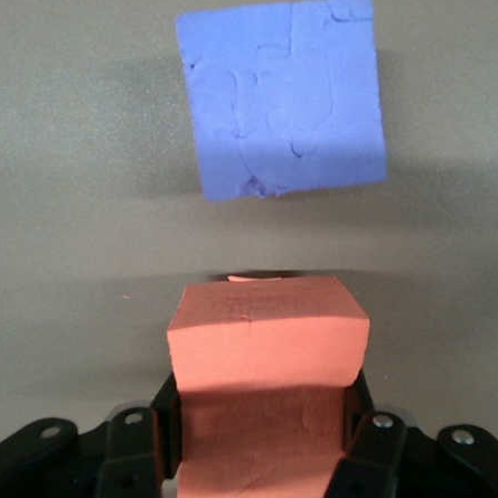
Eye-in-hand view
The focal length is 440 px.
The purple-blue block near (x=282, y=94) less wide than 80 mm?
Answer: Yes.
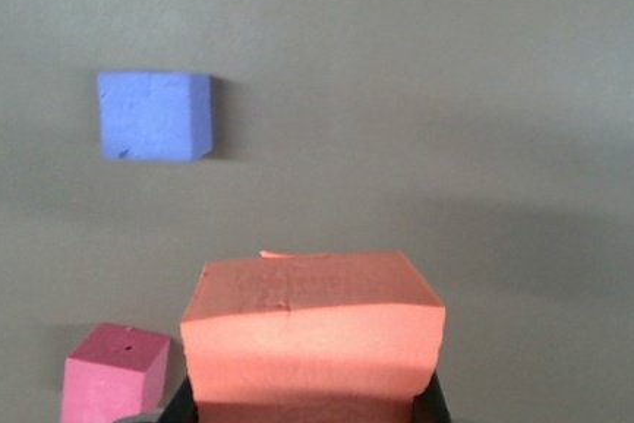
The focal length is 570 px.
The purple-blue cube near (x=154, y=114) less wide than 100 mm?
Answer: Yes.
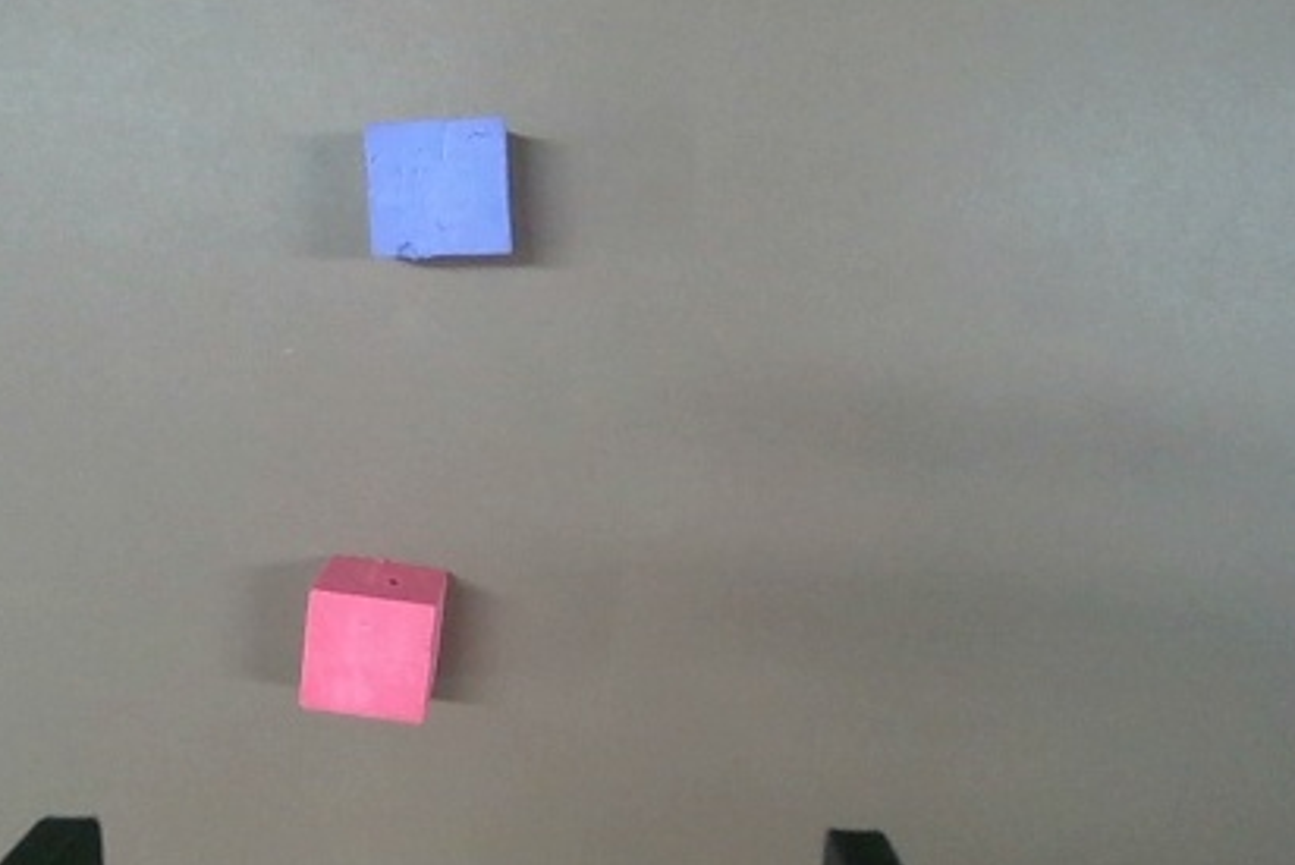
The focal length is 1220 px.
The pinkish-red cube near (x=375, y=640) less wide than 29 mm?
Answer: No.
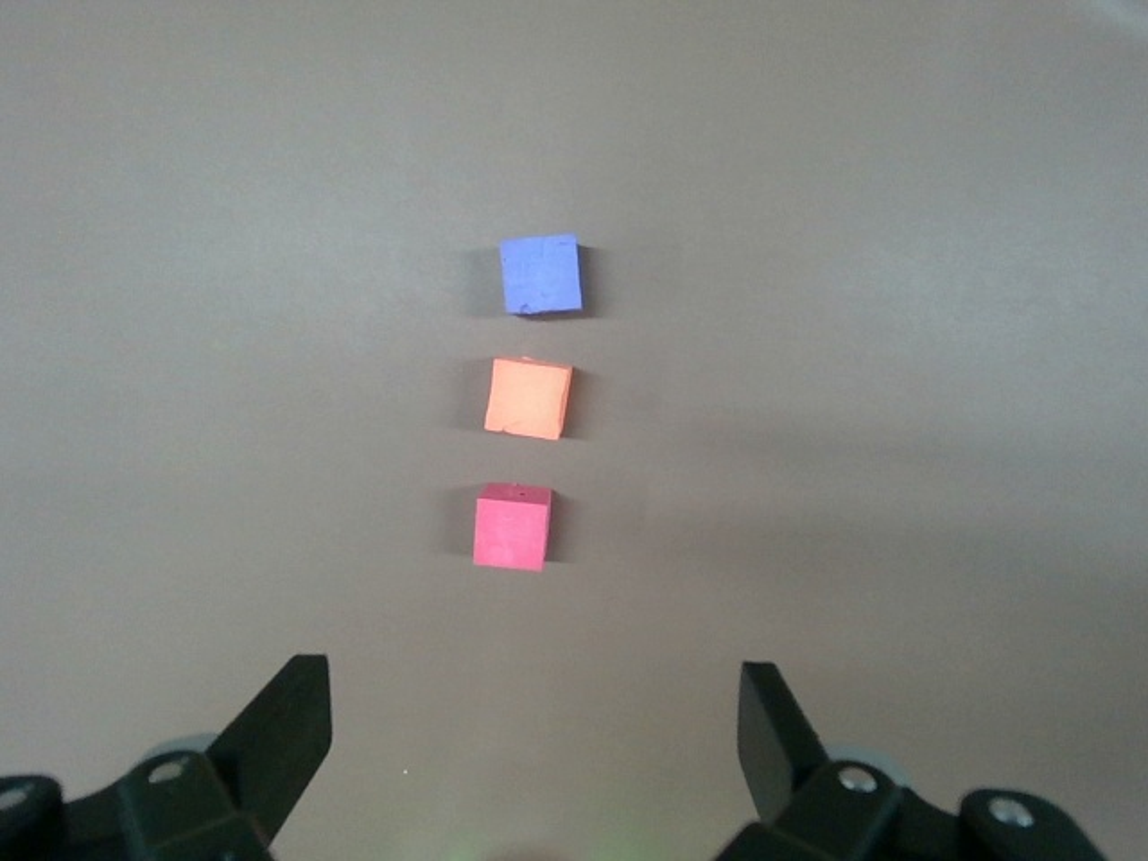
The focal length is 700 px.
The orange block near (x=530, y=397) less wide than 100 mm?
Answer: Yes.
